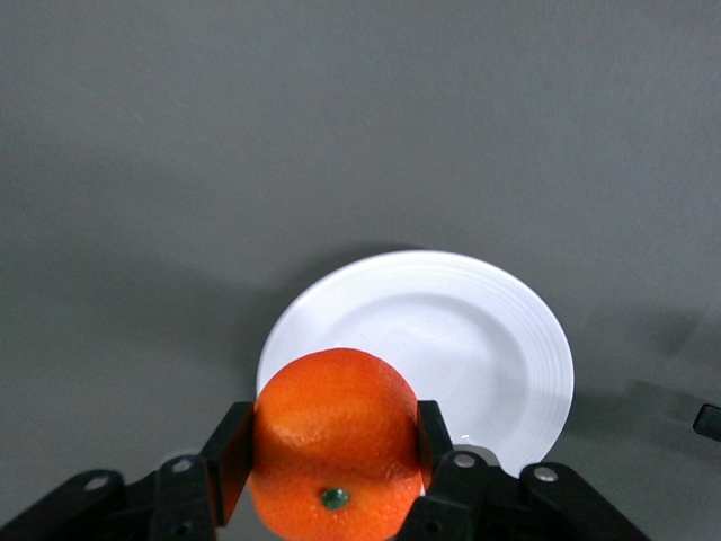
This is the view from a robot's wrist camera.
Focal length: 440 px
Seen from the camera, pixel 447,42 lies at a depth of 265 millimetres.
The camera's distance to pixel 581,505 comes out to 94 millimetres.
In this image, the depth of pixel 641,448 is roughly 369 millimetres.
From pixel 581,505 to pixel 16,182 it is 365 millimetres.
Pixel 108,185 lies at a distance from pixel 297,510 of about 256 millimetres.
